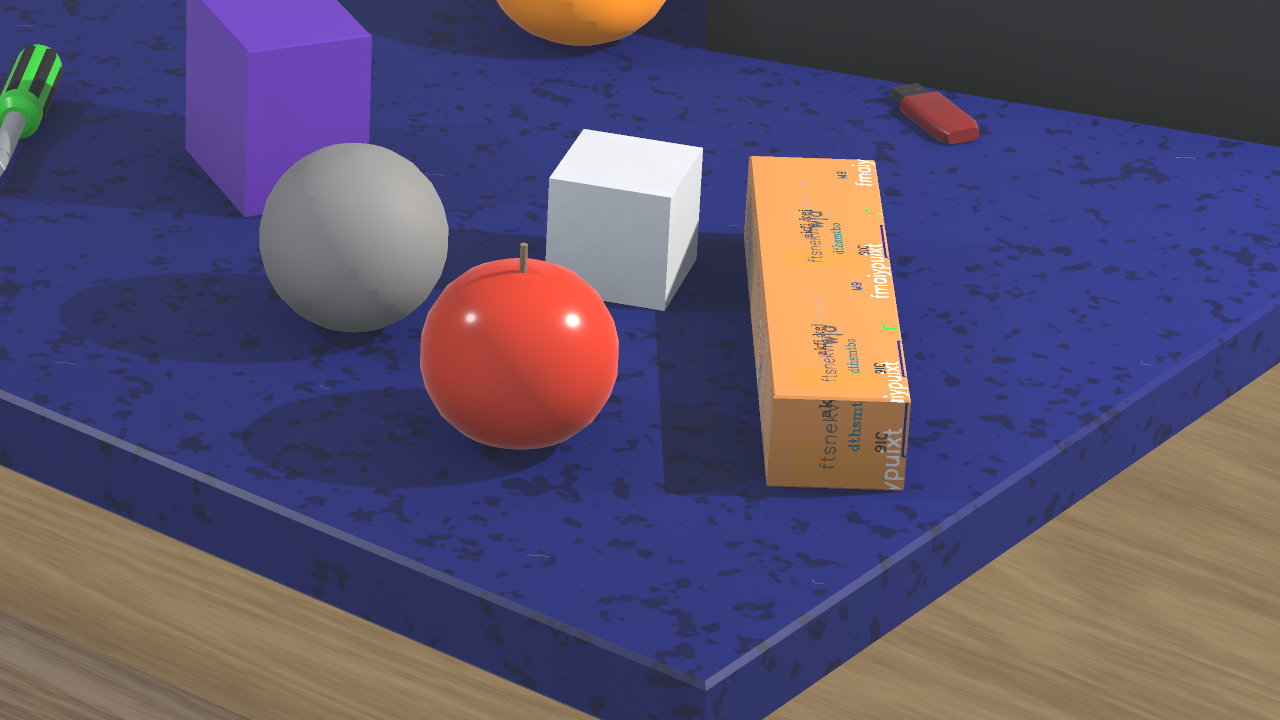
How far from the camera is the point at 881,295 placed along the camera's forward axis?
1780mm

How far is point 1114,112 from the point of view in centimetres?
200.6

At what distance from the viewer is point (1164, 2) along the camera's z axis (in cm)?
197.9

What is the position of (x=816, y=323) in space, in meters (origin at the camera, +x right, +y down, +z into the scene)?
(0.061, -0.013, 1.758)

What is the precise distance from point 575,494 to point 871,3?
0.374 metres

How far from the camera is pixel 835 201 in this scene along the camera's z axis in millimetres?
1846

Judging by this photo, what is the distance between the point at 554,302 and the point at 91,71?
1.173ft

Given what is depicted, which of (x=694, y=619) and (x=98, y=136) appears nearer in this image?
(x=694, y=619)

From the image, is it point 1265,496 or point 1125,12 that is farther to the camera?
point 1265,496

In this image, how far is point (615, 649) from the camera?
5.334 feet

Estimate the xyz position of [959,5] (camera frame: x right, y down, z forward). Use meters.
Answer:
(0.125, -0.139, 2.006)

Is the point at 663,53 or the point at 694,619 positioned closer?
the point at 694,619

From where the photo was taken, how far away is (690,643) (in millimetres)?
1629

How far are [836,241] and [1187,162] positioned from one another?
0.704 ft

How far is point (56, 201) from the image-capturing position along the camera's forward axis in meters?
1.895

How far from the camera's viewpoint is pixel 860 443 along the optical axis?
171.7 cm

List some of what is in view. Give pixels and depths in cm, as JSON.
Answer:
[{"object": "screwdriver", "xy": [26, 96], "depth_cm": 193.4}, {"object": "block", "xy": [271, 89], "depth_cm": 187.0}]

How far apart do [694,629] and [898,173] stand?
0.362 meters
